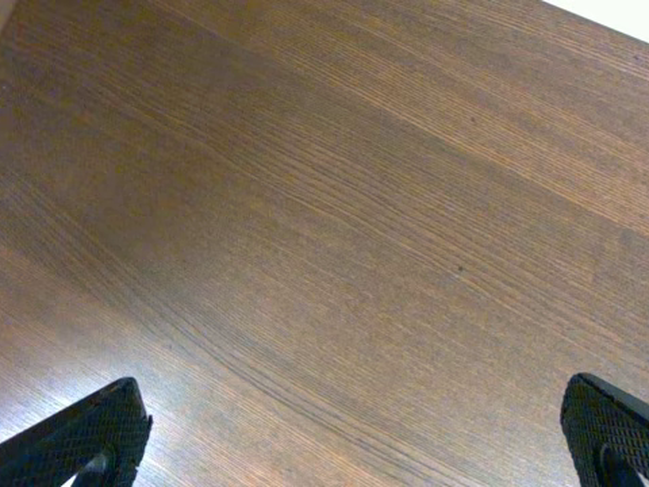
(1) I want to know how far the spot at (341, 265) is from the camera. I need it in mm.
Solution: The spot at (341, 265) sits about 385 millimetres away.
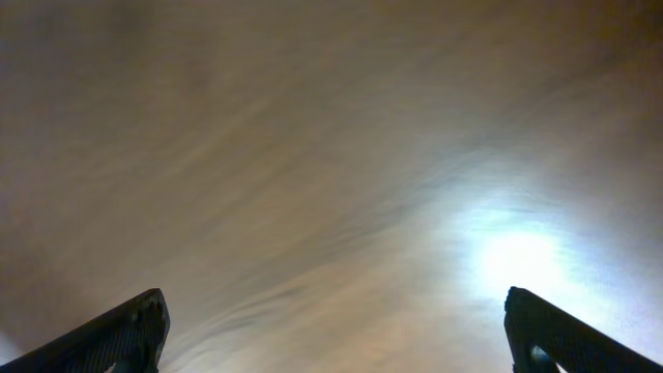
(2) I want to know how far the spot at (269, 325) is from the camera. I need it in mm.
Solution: The spot at (269, 325) sits about 287 millimetres away.
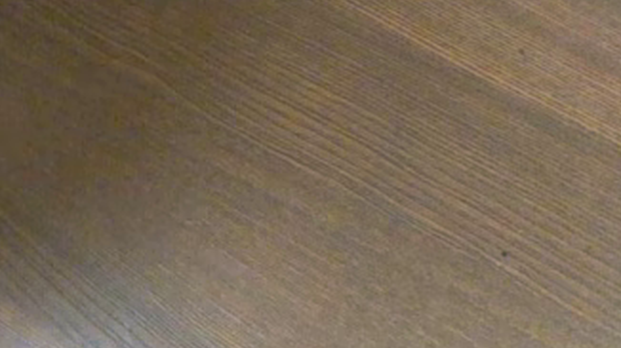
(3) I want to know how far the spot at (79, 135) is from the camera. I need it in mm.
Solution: The spot at (79, 135) sits about 445 millimetres away.
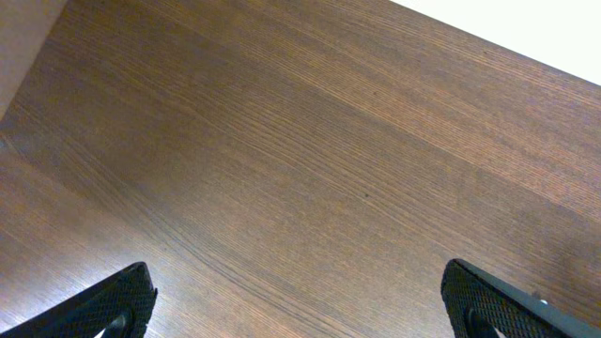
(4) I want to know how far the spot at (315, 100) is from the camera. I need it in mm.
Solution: The spot at (315, 100) sits about 397 millimetres away.
